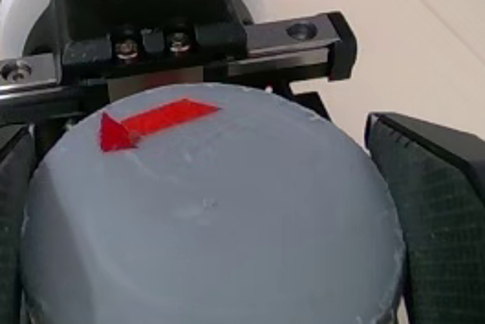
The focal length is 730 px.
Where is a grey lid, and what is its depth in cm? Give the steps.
Position in the image: (207, 244)
Endpoints: (24, 243), (402, 277)
Apparent span = √((402 − 24)² + (277 − 243)²) = 380 px
Actual span ≈ 4.6 cm
Distance from the camera = focal length × actual span / apparent span = 730 × 4.6 / 380 = 8.8 cm
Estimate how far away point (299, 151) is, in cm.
9.8
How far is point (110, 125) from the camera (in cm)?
10.2
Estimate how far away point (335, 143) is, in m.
0.099
